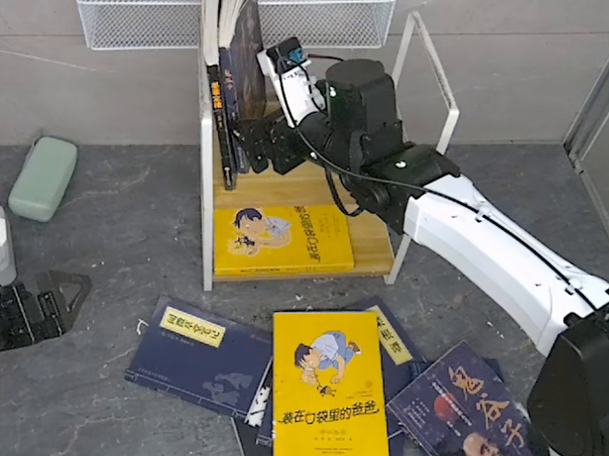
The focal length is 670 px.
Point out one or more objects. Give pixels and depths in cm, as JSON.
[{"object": "yellow book on lower shelf", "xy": [284, 238], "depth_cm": 104.6}, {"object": "mint green case", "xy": [40, 187], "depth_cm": 113.1}]
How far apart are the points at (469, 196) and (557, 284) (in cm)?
11.4
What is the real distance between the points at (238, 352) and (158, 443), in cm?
16.7
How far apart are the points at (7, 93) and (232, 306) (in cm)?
55.2
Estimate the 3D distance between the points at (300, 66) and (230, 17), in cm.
12.4
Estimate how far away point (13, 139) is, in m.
1.256
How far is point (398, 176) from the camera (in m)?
0.640
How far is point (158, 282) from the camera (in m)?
1.052
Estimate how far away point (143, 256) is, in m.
1.083
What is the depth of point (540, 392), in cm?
54.1
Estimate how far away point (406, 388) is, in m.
0.889
